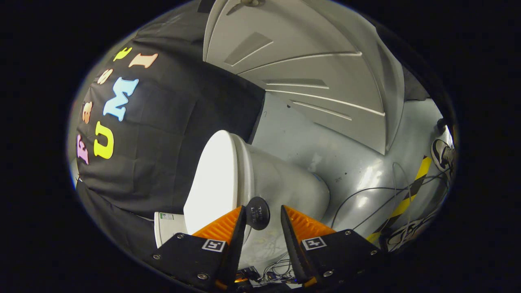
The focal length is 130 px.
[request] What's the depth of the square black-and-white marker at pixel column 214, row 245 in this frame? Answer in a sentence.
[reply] The square black-and-white marker at pixel column 214, row 245 sits 0.063 m from the camera.
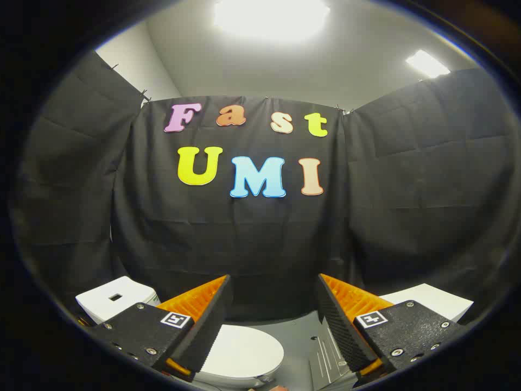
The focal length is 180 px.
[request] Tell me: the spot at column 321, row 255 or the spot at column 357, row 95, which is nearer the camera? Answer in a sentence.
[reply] In the depth comparison of the spot at column 321, row 255 and the spot at column 357, row 95, the closer one is the spot at column 321, row 255.
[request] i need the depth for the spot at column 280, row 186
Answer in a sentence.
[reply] In camera coordinates, the spot at column 280, row 186 has a depth of 1.128 m.
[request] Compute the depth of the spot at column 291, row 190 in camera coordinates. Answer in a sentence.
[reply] The range from the camera to the spot at column 291, row 190 is 1.129 m.
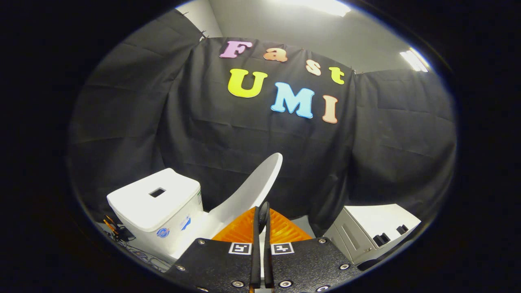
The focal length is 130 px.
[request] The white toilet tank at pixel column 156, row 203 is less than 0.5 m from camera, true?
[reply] yes
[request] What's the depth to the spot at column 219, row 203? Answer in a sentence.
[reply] Relative to the camera, the spot at column 219, row 203 sits at a depth of 1.001 m.
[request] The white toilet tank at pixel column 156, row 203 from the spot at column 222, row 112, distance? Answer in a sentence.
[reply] The Euclidean distance from the white toilet tank at pixel column 156, row 203 to the spot at column 222, row 112 measures 0.856 m.
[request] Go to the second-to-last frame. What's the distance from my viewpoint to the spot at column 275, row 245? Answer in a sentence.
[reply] The spot at column 275, row 245 has a depth from the camera of 1.049 m.
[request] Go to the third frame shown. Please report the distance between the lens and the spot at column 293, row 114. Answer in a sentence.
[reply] The depth of the spot at column 293, row 114 is 0.998 m.
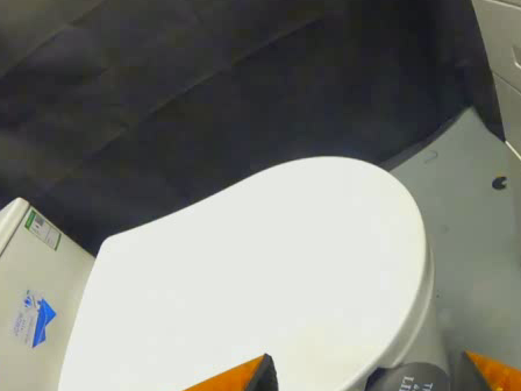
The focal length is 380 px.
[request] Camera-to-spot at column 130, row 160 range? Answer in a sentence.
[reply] Measured from the camera, the spot at column 130, row 160 is 1.008 m away.
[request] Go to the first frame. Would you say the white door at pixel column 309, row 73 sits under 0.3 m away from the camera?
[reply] yes
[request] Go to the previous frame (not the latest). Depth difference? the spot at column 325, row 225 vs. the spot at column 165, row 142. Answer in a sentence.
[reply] The spot at column 325, row 225 is more remote from the camera than the spot at column 165, row 142 by 0.252 m.
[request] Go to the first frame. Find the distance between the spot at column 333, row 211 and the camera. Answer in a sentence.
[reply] The camera depth at the spot at column 333, row 211 is 0.408 m.
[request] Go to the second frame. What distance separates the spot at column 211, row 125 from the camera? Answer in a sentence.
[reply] The z-distance from the camera to the spot at column 211, row 125 is 1.225 m.
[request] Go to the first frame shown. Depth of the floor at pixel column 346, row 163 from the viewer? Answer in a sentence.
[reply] The camera is separated from the floor at pixel column 346, row 163 by 0.425 m.
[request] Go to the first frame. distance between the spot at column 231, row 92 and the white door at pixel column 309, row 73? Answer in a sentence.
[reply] The spot at column 231, row 92 and the white door at pixel column 309, row 73 sit about 0.875 m from each other.
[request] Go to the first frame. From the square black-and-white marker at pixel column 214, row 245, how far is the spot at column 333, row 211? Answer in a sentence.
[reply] The actual distance between the square black-and-white marker at pixel column 214, row 245 and the spot at column 333, row 211 is close to 0.490 m.
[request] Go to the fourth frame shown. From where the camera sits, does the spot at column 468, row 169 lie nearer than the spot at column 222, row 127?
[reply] yes
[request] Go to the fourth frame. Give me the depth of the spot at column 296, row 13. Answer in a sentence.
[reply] The range from the camera to the spot at column 296, row 13 is 0.835 m.
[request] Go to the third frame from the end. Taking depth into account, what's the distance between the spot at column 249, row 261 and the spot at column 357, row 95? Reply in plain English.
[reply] Straight-line distance, the spot at column 249, row 261 to the spot at column 357, row 95: 3.059 m.
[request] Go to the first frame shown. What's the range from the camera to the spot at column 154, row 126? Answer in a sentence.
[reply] The spot at column 154, row 126 is at a depth of 0.643 m.
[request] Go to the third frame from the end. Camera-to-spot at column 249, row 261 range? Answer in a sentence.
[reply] The range from the camera to the spot at column 249, row 261 is 1.012 m.
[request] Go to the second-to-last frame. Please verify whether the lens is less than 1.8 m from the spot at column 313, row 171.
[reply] yes
